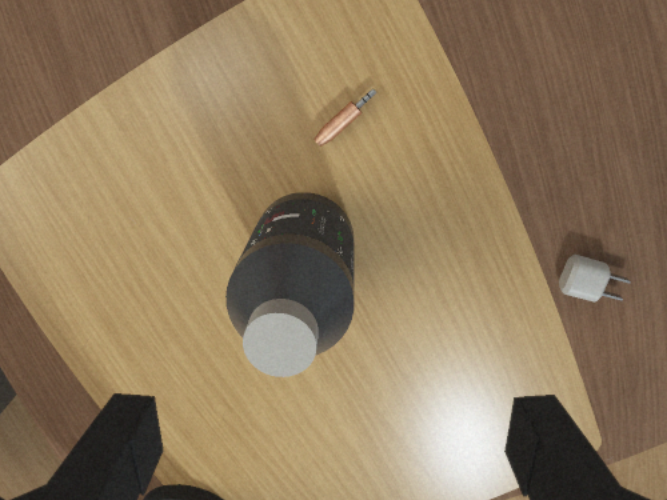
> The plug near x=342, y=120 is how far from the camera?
31.1 cm
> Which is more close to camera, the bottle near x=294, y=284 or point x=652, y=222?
The bottle near x=294, y=284
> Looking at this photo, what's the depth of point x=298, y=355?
22.9 cm
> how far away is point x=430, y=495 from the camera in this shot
41.8 cm
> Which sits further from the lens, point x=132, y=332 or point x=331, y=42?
Point x=132, y=332
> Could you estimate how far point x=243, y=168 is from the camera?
33.2 cm
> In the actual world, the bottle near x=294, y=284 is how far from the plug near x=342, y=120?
11.3 cm
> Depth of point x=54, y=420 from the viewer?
40.8 cm
